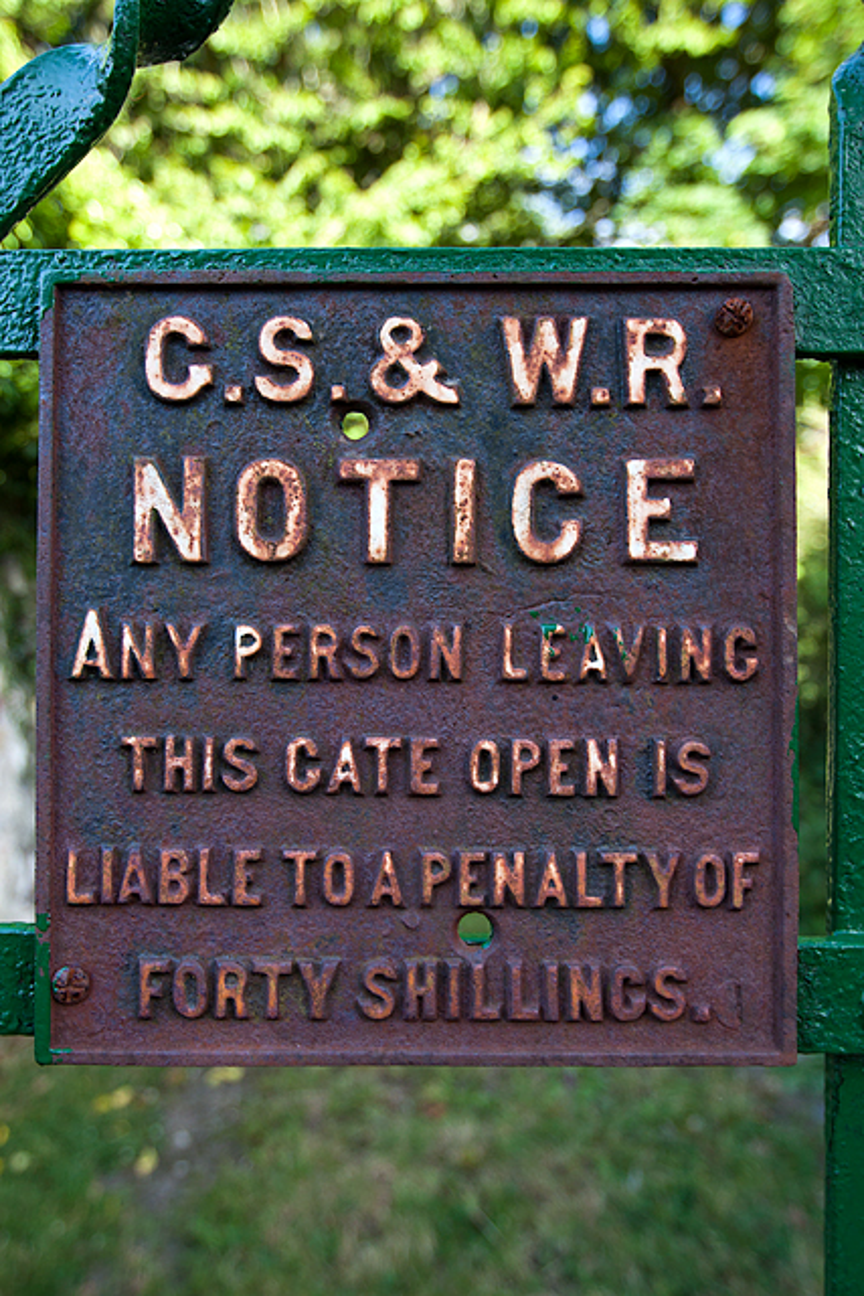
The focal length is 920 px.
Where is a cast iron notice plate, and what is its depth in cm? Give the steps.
Position in the image: (415, 669)
Opposite edges: (391, 1058), (446, 280)
Span in pixels = sqrt((446 - 391)^2 + (1058 - 280)^2) = 780 px
True span ≈ 31.0 cm
Depth = focal length * true span / span in pixels = 920 * 31.0 / 780 = 36.6 cm
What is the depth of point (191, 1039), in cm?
36.2
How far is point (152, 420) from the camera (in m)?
0.369
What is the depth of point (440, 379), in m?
0.365
